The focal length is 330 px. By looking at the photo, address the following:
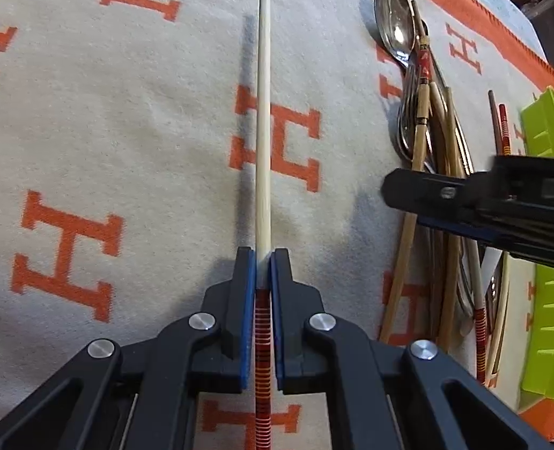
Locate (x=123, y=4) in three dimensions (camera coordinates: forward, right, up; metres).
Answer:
(0.126, -0.079, 0.109)

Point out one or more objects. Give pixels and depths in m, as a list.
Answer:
- slim pale chopstick (263, 110): 0.139 m

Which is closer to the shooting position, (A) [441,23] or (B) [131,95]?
(B) [131,95]

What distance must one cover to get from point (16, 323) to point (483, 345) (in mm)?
241

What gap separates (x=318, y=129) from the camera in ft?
0.516

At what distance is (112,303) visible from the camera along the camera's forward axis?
114 mm

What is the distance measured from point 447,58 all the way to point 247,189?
7.92 inches

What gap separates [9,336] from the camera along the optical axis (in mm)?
95

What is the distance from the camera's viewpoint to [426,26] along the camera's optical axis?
198 millimetres

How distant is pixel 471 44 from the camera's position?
235 mm

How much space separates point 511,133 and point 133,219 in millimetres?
297

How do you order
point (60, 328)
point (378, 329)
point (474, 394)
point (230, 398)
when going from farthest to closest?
point (378, 329) → point (230, 398) → point (60, 328) → point (474, 394)

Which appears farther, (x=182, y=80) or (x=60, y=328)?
(x=182, y=80)

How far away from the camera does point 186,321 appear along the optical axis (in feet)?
0.271

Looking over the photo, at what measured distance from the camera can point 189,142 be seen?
0.436 ft

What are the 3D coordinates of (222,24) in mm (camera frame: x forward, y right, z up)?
(146, -28, 103)

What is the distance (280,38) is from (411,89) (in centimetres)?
8.6

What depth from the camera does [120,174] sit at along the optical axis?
4.76 inches
